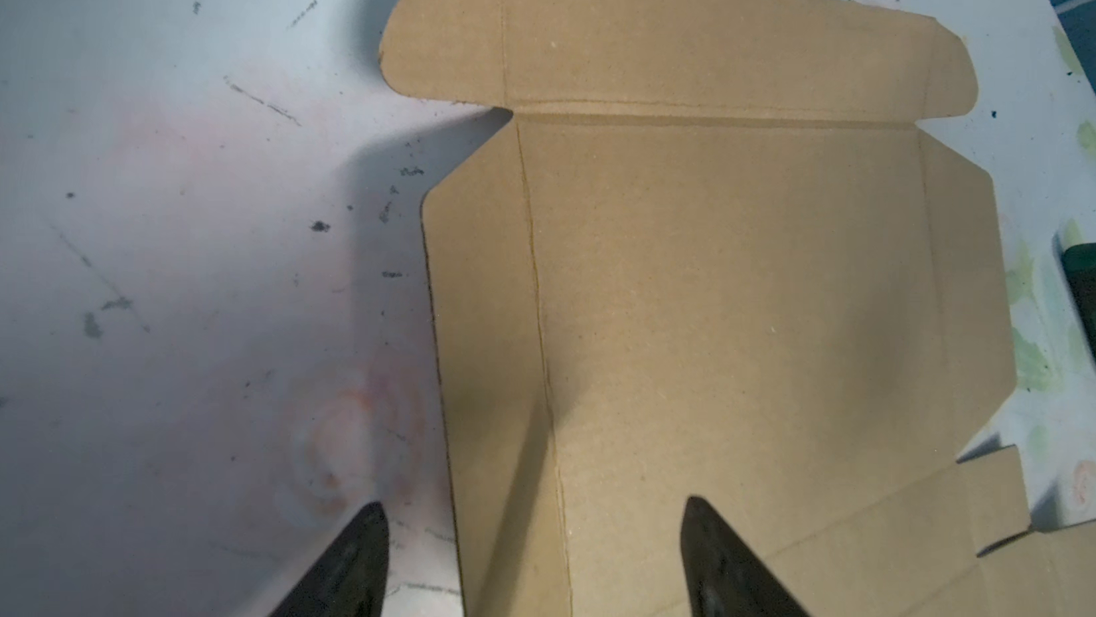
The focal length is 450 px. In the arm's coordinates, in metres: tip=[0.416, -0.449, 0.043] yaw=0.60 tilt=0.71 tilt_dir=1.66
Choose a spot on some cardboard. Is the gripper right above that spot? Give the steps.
Cardboard: pixel (714, 250)
Going straight down, the gripper lands at: (495, 488)
Offset right in the picture ≈ 0.078 m
Offset up in the picture ≈ 0.061 m
Picture right, in the arm's axes = (cos(yaw), sin(yaw)) = (cos(0.60), sin(0.60)) = (0.825, 0.565)
Picture up, in the arm's axes = (-sin(yaw), cos(yaw)) = (-0.565, 0.825)
Move = offset right × picture right + offset up × picture up = 0.078 × (0.825, 0.565) + 0.061 × (-0.565, 0.825) = (0.030, 0.094) m
Goal = tip + move = (0.416, -0.449) + (0.030, 0.094) = (0.446, -0.355) m
Length of the move = √(0.030² + 0.094²) = 0.099 m
Lined up (within 0.02 m)? 0.099 ≥ 0.02, so no
